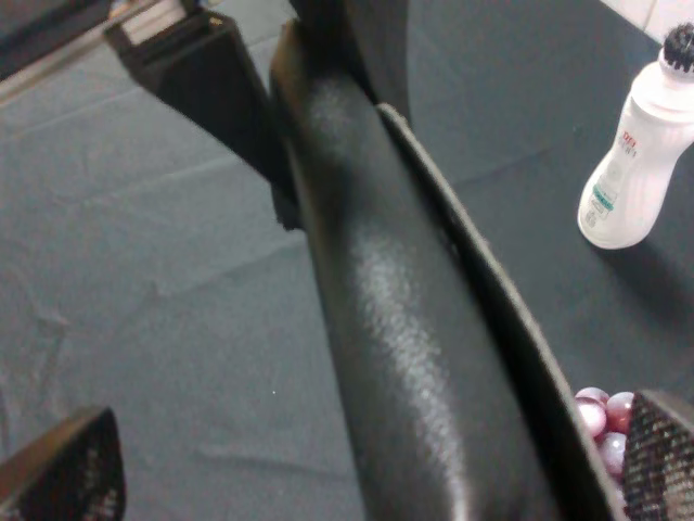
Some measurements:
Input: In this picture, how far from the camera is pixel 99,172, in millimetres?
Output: 470 mm.
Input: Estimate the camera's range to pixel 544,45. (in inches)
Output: The camera is 21.5 in from pixel 544,45.
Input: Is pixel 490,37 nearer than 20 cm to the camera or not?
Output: no
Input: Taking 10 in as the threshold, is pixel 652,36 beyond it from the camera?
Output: yes
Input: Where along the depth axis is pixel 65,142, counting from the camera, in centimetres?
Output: 48.4 cm.
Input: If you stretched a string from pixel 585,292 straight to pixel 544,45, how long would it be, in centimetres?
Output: The distance is about 23.9 cm.
